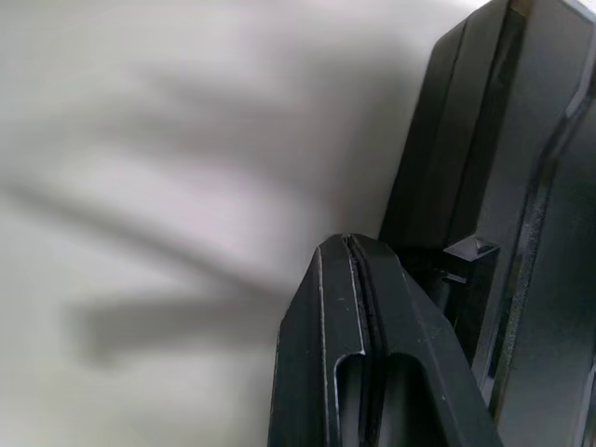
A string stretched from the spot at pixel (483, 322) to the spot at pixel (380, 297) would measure 30 millimetres.
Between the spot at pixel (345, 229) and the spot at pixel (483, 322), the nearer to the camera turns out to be the spot at pixel (483, 322).
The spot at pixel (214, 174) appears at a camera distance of 96 millimetres.
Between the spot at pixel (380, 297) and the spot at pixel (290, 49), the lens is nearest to the spot at pixel (380, 297).
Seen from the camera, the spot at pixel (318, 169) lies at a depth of 105 millimetres.
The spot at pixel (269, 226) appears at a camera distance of 100 millimetres.
